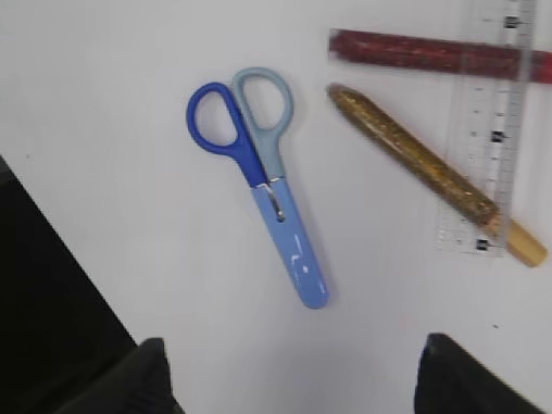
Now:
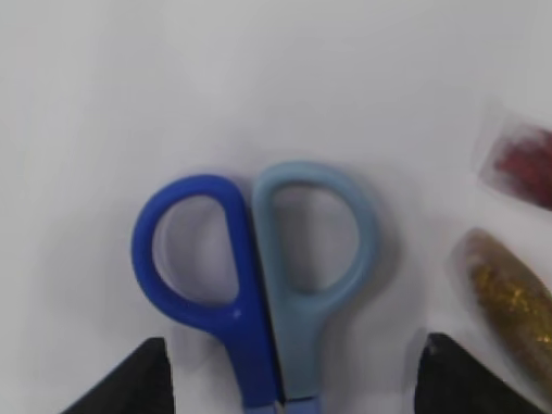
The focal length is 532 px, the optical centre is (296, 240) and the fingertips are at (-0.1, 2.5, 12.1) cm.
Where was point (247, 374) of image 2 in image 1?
[248, 168]
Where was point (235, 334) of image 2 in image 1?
[239, 154]
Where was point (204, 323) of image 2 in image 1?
[225, 152]
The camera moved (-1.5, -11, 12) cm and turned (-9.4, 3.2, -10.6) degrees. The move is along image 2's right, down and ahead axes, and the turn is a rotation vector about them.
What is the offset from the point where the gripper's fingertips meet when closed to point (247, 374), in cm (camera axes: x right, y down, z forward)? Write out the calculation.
In image 1: (248, 168)
Lens distortion: small
Corrected for the turn = (248, 168) rotated by (9.4, -3.2, 10.6) degrees = (239, 65)
Parallax in y = 65 - 374 = -309 px
Pixels from centre = 65 - 240 = -175 px
Depth = (focal length * move down - pixels from centre * move ahead) / parallax = (532 * (-11) - (-175) * 12) / (-309) = (-5852 - (-2100)) / (-309) = -3752 / (-309) = 12.1 cm
Right of the camera = (x - centre x) * depth / focal length = (247 - 296) * 12.1 / 532 = -1.1 cm
Down from the camera = (y - centre y) * depth / focal length = (374 - 240) * 12.1 / 532 = 3.0 cm
From the fingertips = (right, down, depth) - fingertips = (-1.1, 3.0, 12.1) - (-0.1, 2.5, 12.1) = (-1.0, 0.5, 0.0) cm
Between the fingers? yes
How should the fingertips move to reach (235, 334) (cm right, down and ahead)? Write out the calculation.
In image 1: (239, 154)
Lens distortion: small
Corrected for the turn = (239, 154) rotated by (9.4, -3.2, 10.6) degrees = (232, 48)
Parallax in y = 48 - 334 = -286 px
Pixels from centre = 48 - 240 = -192 px
Depth = (focal length * move down - pixels from centre * move ahead) / parallax = (532 * (-11) - (-192) * 12) / (-286) = (-5852 - (-2304)) / (-286) = -3548 / (-286) = 12.4 cm
Right of the camera = (x - centre x) * depth / focal length = (235 - 296) * 12.4 / 532 = -1.4 cm
Down from the camera = (y - centre y) * depth / focal length = (334 - 240) * 12.4 / 532 = 2.2 cm
From the fingertips = (right, down, depth) - fingertips = (-1.4, 2.2, 12.4) - (-0.1, 2.5, 12.1) = (-1.3, -0.3, 0.3) cm
Between the fingers? yes
